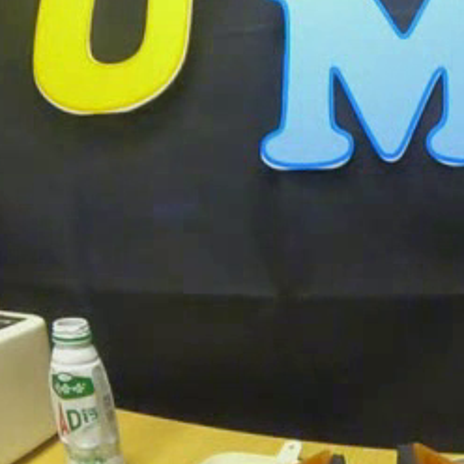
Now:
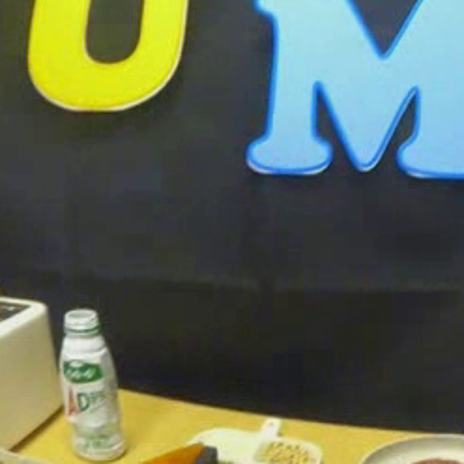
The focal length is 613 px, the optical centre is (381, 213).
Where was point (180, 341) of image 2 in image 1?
[197, 357]
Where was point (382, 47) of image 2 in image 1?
[402, 27]
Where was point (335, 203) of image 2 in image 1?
[361, 198]
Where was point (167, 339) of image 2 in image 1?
[182, 356]
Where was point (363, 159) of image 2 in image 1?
[389, 149]
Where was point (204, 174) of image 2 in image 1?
[218, 175]
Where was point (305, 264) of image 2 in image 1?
[331, 268]
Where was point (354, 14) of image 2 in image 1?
out of view
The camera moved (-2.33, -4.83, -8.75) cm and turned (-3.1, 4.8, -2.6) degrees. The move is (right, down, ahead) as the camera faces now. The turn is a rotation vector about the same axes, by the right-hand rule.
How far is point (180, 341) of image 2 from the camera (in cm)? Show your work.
In image 1: (197, 357)
Lens distortion: too large to triangulate
Depth ≈ 84.4 cm
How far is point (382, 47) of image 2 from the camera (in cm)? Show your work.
In image 1: (402, 27)
Lens distortion: too large to triangulate
Depth ≈ 80.6 cm
